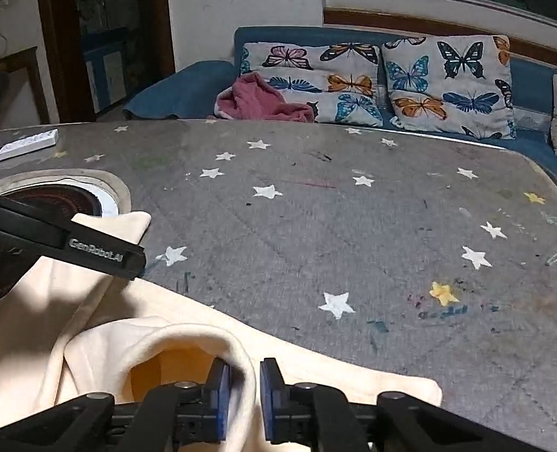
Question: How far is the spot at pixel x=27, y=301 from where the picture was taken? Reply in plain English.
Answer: As far as I can tell, the spot at pixel x=27, y=301 is 0.227 meters from the camera.

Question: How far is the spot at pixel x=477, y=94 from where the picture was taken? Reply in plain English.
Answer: As far as I can tell, the spot at pixel x=477, y=94 is 1.564 meters from the camera.

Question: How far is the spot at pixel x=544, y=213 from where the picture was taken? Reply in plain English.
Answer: As far as I can tell, the spot at pixel x=544, y=213 is 0.360 meters from the camera.

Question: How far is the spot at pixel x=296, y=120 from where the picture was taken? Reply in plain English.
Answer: As far as I can tell, the spot at pixel x=296, y=120 is 1.371 meters from the camera.

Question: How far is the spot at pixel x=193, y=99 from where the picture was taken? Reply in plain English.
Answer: As far as I can tell, the spot at pixel x=193, y=99 is 1.362 meters from the camera.

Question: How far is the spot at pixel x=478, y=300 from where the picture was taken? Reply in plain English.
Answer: As far as I can tell, the spot at pixel x=478, y=300 is 0.250 meters from the camera.

